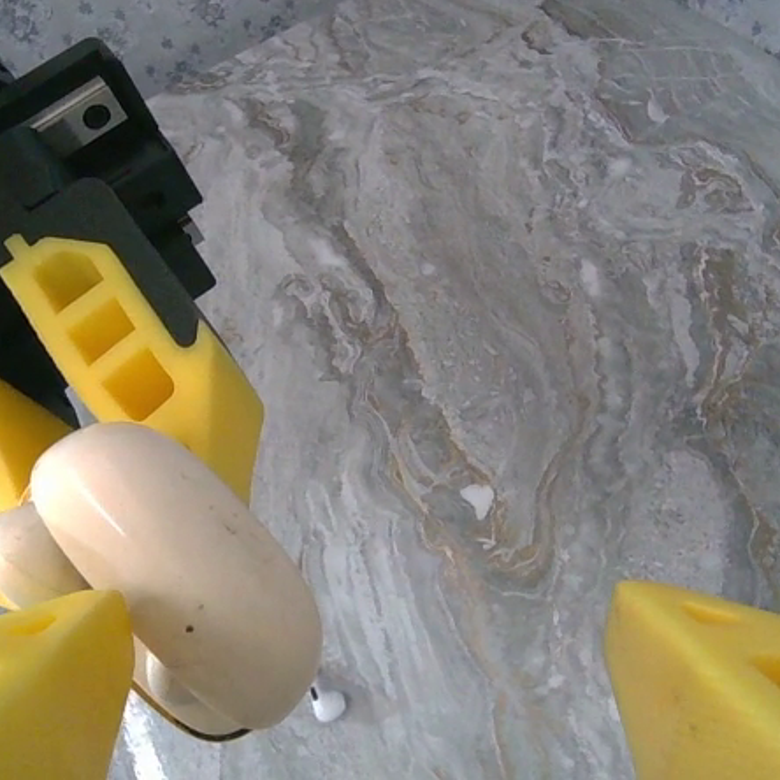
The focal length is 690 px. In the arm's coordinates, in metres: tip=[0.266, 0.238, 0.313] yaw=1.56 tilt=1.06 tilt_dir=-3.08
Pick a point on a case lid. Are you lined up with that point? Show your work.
Case lid: pixel (174, 570)
Where the gripper would land if lowered vertically: (451, 768)
Error right in the picture ≈ -0.024 m
Error up in the picture ≈ 0.004 m
Picture right, in the arm's axes = (cos(yaw), sin(yaw)) = (cos(1.56), sin(1.56)) = (0.011, 1.000)
Picture up, in the arm's axes = (-sin(yaw), cos(yaw)) = (-1.000, 0.011)
Move = error right × picture right + error up × picture up = -0.024 × (0.011, 1.000) + 0.004 × (-1.000, 0.011) = (-0.004, -0.024) m
Target = tip + move = (0.266, 0.238) + (-0.004, -0.024) = (0.262, 0.214) m
Length of the move = √((-0.004)² + (-0.024)²) = 0.024 m
Lined up (within 0.02 m)? 0.024 ≥ 0.02, so no
